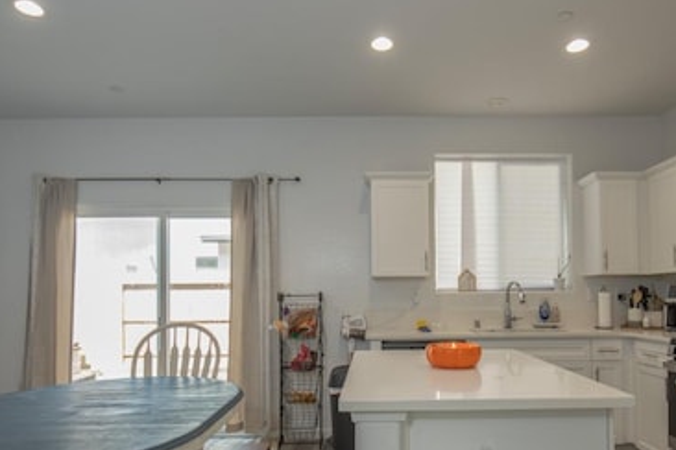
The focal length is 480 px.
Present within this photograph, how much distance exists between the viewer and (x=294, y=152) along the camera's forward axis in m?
4.47

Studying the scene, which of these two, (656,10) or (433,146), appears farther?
(433,146)

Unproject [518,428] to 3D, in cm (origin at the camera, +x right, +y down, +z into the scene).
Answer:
(54, 61, 134)

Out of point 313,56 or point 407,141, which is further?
point 407,141

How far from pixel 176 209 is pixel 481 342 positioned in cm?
289

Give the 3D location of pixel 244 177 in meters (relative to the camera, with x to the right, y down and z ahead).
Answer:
(-0.81, -0.39, 4.46)

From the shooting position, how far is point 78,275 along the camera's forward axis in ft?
14.8

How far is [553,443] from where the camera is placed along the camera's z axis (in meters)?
1.33

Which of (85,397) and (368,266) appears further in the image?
(368,266)

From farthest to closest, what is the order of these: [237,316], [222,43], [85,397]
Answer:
[237,316] → [222,43] → [85,397]

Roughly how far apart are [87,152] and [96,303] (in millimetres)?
1352

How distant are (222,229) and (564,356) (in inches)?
121

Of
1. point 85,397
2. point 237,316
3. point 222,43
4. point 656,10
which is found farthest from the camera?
point 237,316

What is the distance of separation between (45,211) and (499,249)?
4.01m

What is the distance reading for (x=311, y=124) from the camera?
4.49 meters

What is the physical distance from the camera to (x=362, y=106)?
4.22 metres

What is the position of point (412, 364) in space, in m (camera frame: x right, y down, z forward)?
(0.33, 0.62, 2.04)

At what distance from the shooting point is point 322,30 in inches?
121

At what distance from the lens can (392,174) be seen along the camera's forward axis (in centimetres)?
405

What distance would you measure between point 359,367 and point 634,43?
275 cm

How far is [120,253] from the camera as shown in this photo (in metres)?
4.52

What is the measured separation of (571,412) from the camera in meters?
1.34

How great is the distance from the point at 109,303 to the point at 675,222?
472cm
